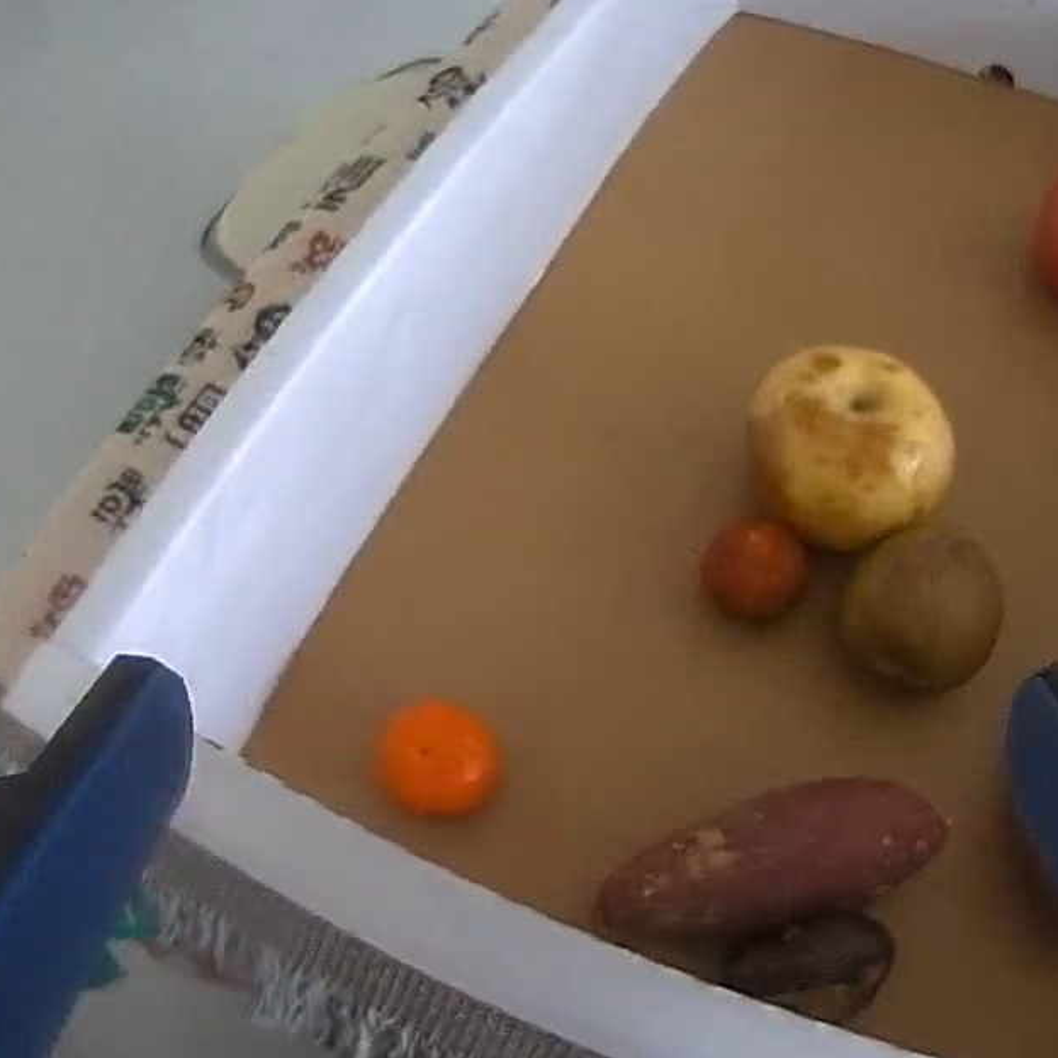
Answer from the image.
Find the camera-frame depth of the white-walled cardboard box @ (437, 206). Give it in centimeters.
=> 30.1 cm
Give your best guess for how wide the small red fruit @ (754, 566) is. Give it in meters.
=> 0.032 m
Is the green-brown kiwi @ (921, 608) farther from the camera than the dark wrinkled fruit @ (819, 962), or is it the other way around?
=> the green-brown kiwi
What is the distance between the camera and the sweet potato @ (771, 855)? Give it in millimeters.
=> 235 mm
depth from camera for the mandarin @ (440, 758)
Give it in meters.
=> 0.266 m
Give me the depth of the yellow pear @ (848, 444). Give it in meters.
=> 0.288 m
